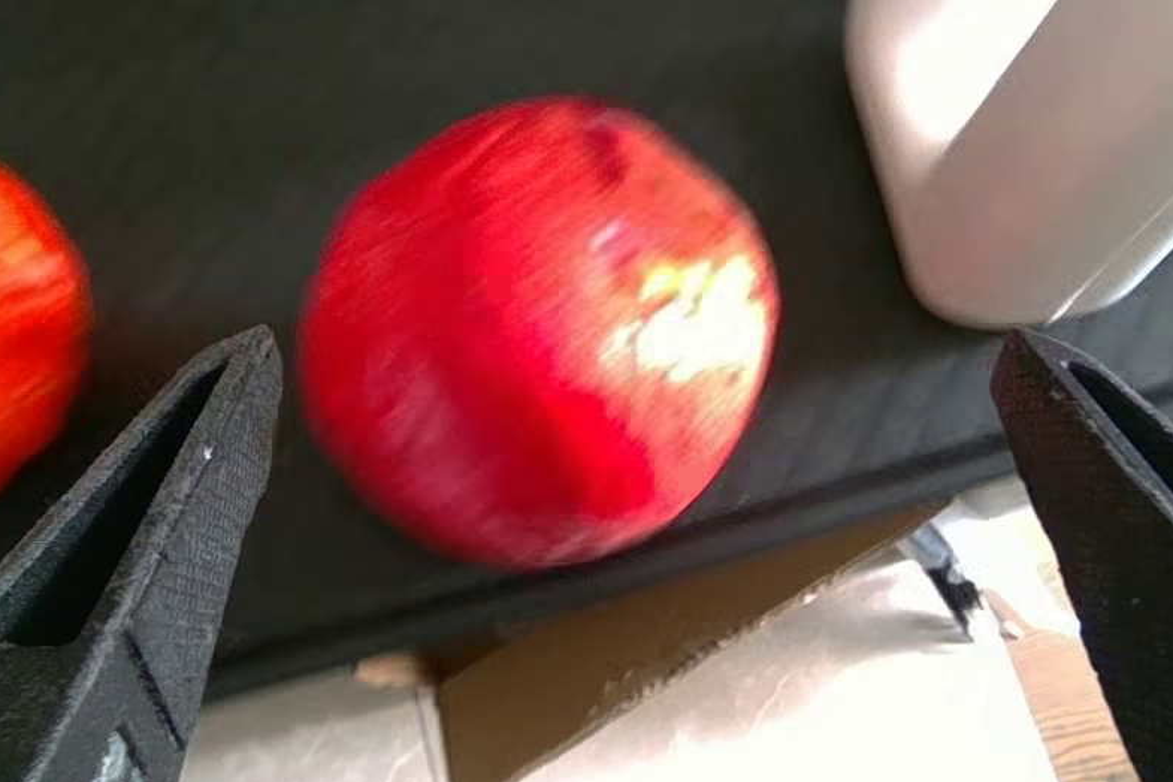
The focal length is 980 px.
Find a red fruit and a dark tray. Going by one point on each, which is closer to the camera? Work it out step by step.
Red fruit: pixel (541, 317), depth ≈ 14.6 cm
Dark tray: pixel (190, 26), depth ≈ 25.5 cm
Depths: 14.6 < 25.5
Closer: red fruit
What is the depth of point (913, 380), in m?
0.220
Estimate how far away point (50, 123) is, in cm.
24.4
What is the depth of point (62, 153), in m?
0.241
